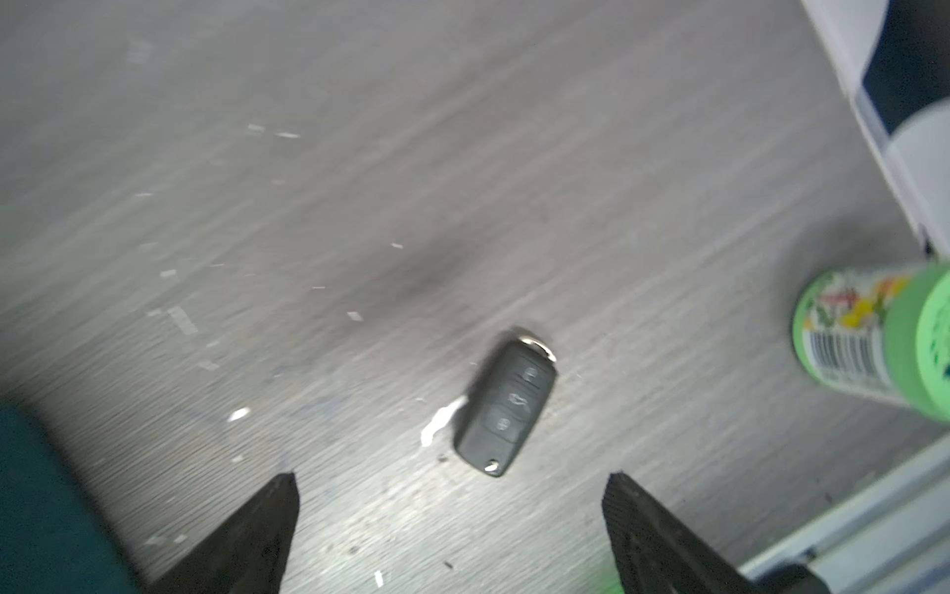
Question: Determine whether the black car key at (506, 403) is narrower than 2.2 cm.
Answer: No.

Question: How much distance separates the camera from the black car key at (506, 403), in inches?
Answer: Around 6.5 in.

